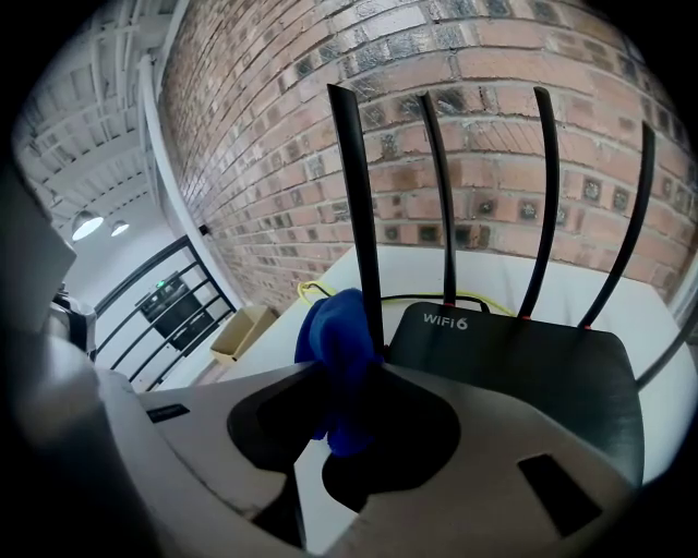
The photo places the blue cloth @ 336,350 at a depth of 9.1 cm.
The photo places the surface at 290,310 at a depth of 27.9 cm.
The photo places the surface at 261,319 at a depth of 104.2 cm.
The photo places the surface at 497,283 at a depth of 20.7 cm.
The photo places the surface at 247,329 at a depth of 120.0 cm.
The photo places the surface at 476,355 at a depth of 10.4 cm.
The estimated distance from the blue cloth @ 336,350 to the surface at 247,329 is 144.0 cm.
